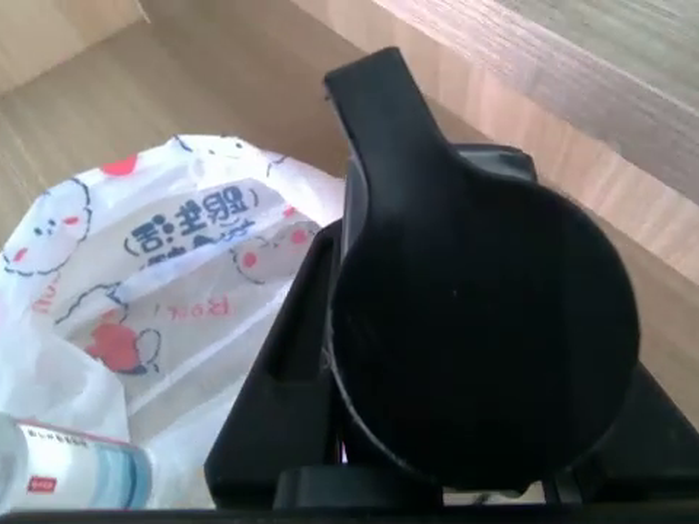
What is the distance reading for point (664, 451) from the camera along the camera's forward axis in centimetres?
6.8

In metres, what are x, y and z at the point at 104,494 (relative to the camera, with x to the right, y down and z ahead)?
(-0.127, 0.121, 0.255)

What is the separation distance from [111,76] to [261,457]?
23.91 inches

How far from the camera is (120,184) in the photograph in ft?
1.149

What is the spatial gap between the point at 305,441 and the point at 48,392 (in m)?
0.331

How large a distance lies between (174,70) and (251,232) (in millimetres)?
289

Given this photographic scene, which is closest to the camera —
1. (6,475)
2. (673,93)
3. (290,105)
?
(673,93)

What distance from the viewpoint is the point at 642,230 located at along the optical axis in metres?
0.357

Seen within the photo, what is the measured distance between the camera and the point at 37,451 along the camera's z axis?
0.712ft

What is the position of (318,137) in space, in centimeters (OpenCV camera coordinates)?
(-3.0, -12.4, 47.7)

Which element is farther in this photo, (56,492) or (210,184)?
(210,184)

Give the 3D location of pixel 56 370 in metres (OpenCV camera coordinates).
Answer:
(-0.200, 0.075, 0.340)

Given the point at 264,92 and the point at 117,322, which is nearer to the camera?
the point at 117,322

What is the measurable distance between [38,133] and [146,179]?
10.56 inches

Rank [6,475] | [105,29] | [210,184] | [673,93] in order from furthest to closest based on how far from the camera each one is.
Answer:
[105,29], [210,184], [6,475], [673,93]

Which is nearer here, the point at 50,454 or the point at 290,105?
the point at 50,454

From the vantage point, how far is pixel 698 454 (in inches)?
2.64

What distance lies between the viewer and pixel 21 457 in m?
0.208

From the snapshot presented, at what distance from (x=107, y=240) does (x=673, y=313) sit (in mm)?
428

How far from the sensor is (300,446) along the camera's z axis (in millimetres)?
72

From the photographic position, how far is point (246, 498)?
0.069 meters

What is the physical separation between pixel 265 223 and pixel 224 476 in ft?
1.052

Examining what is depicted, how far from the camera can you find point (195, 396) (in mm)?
362
